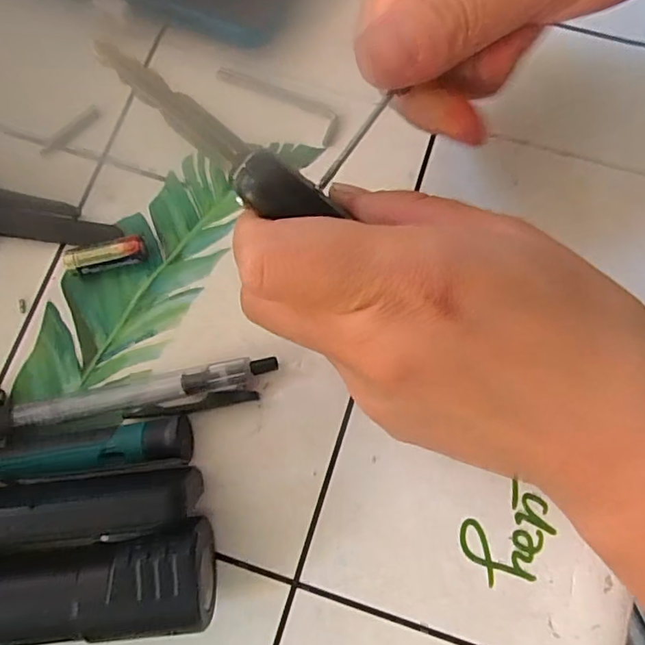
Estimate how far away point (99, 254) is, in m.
0.193
